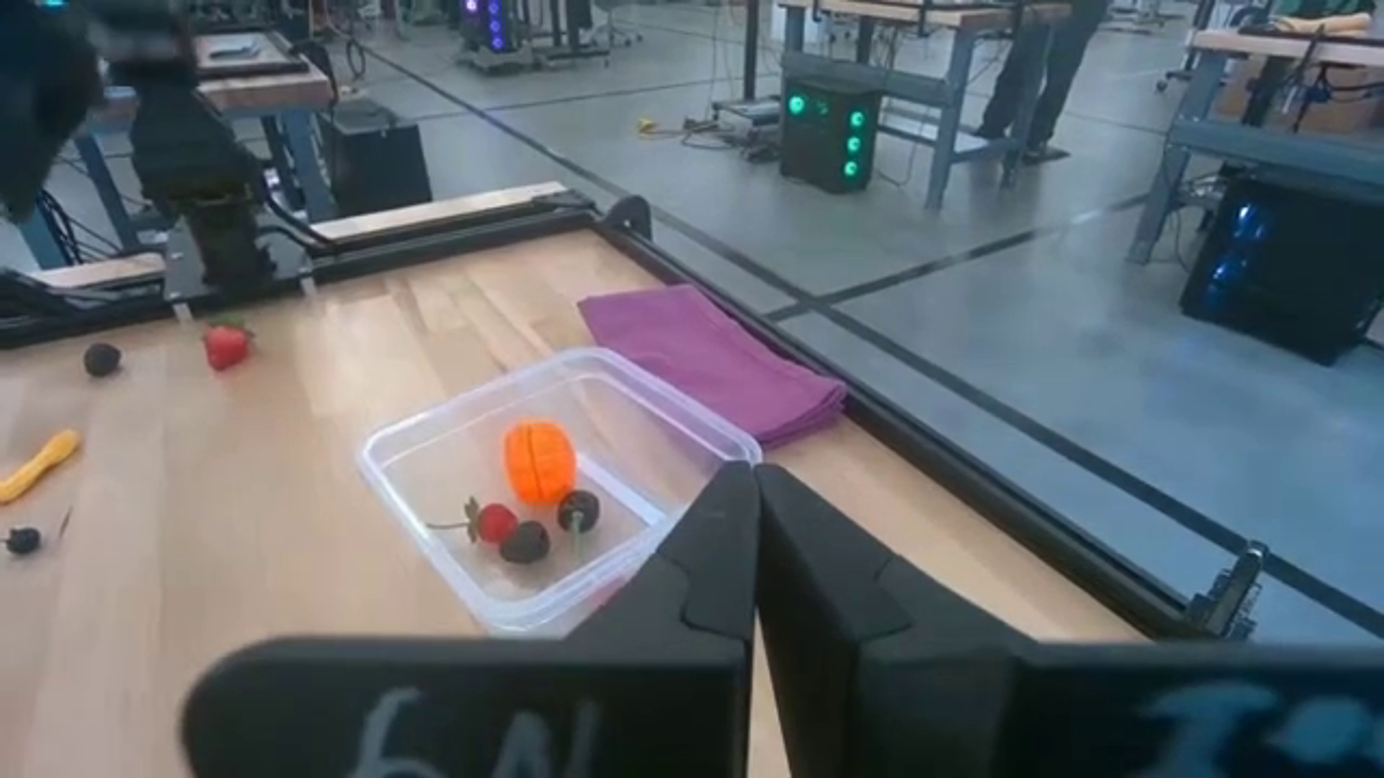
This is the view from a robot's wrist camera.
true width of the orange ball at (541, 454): 4 centimeters
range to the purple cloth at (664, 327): 60 centimeters
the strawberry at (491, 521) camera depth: 40 centimeters
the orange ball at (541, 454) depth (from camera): 41 centimeters
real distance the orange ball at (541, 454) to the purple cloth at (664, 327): 22 centimeters
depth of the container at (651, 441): 48 centimeters
